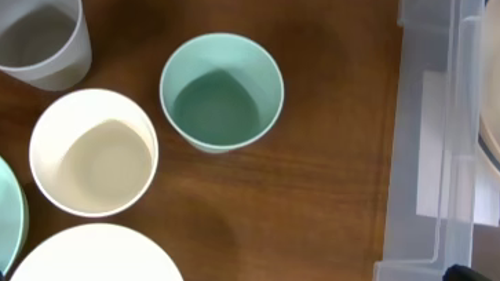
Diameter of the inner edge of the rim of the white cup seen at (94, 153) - 7 cm
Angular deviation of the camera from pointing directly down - 13 deg
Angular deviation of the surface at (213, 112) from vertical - 88 deg
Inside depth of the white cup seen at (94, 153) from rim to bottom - 8 cm
